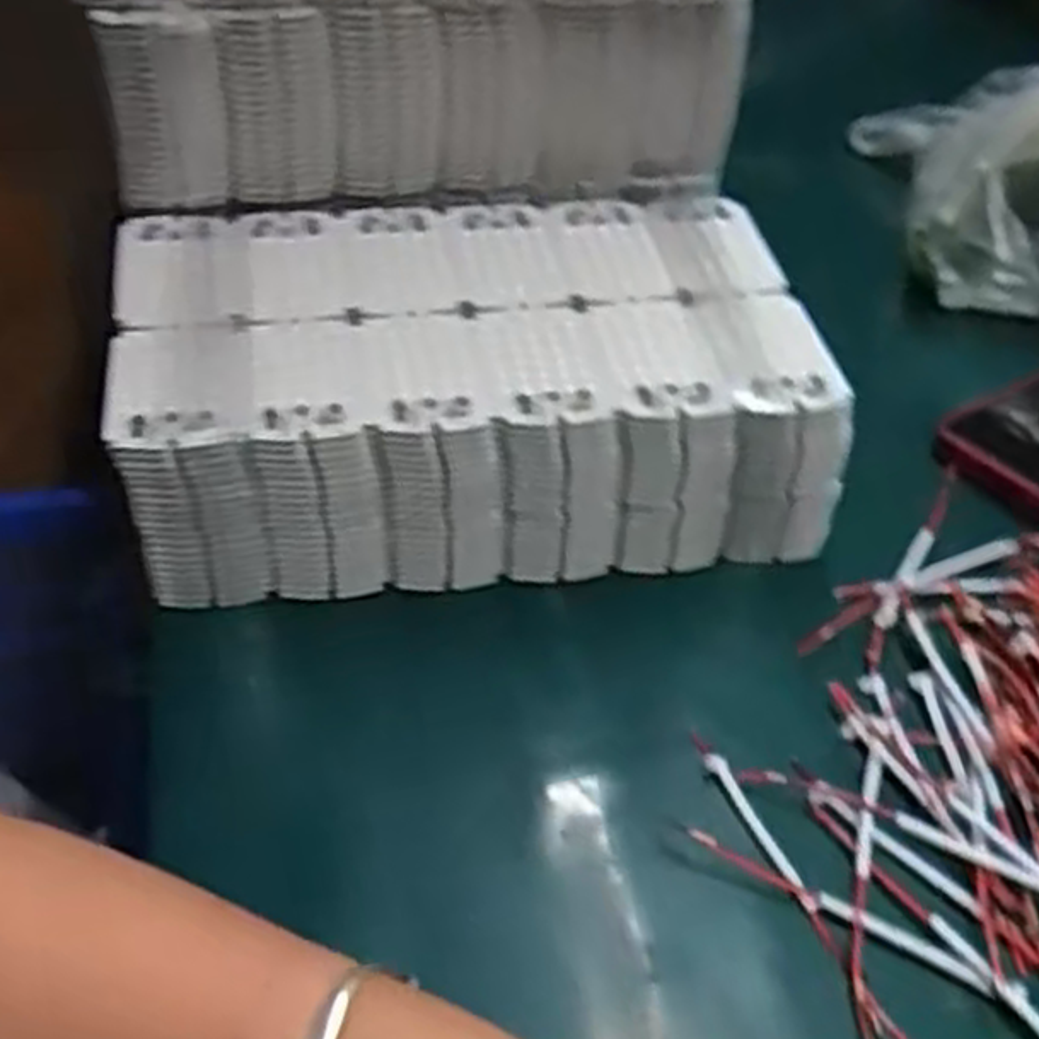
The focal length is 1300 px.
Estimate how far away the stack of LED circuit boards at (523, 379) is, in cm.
59.4
